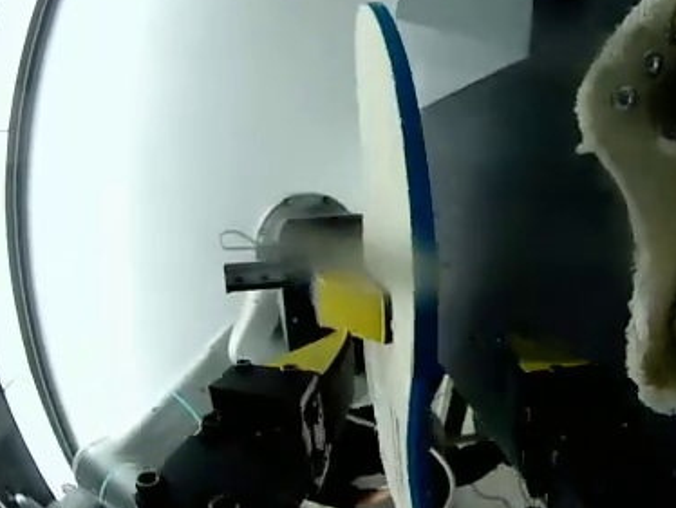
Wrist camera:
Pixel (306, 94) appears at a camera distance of 146 cm.
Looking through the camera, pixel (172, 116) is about 145 cm away.
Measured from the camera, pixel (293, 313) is 25 cm away.
